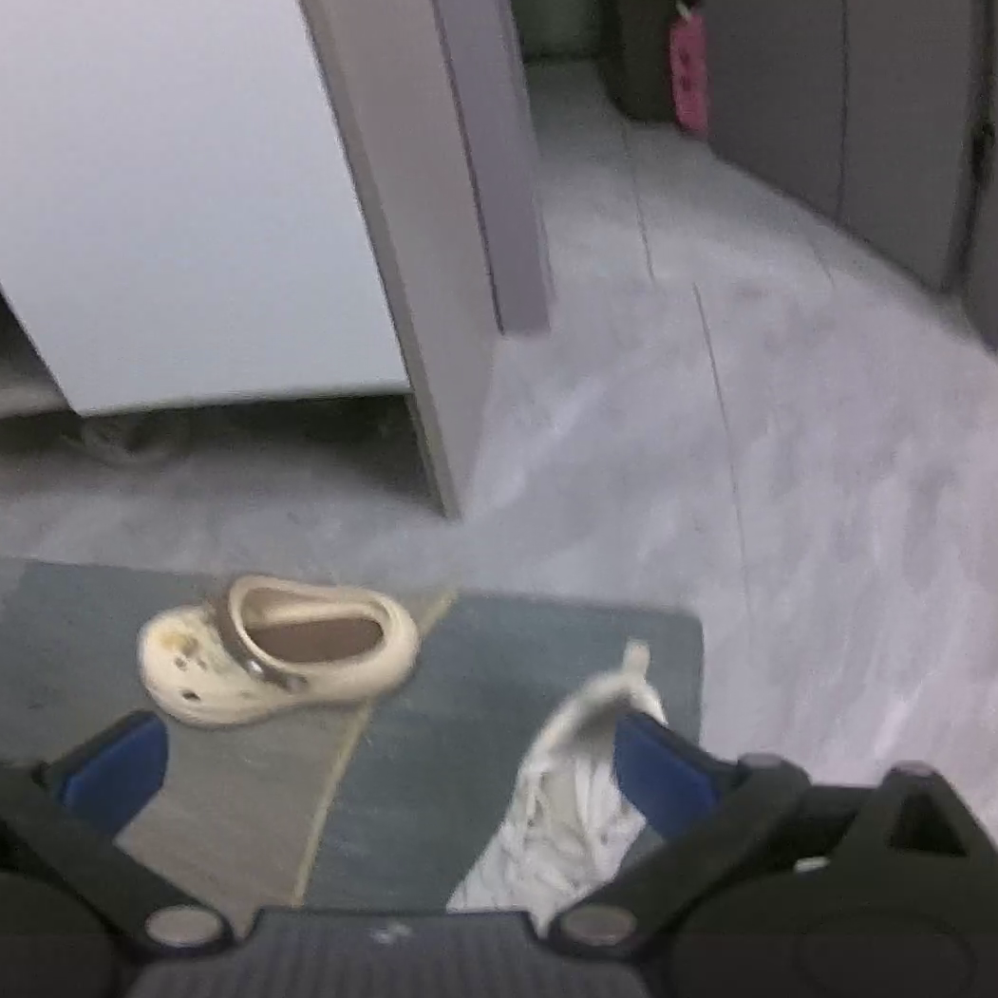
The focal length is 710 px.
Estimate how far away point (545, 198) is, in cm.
119.2
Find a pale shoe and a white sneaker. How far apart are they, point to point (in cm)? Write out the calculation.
Pale shoe: at (278, 646), depth ≈ 58.8 cm
White sneaker: at (569, 830), depth ≈ 39.8 cm
Difference across the image ≈ 22.4 cm
Depth difference = 58.8 - 39.8 = 19.0 cm
Straight-line distance = sqrt(difference across the image^2 + depth difference^2) = sqrt(22.4^2 + 19.0^2) = 29.4 cm
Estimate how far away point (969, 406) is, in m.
0.664
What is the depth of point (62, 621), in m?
0.762
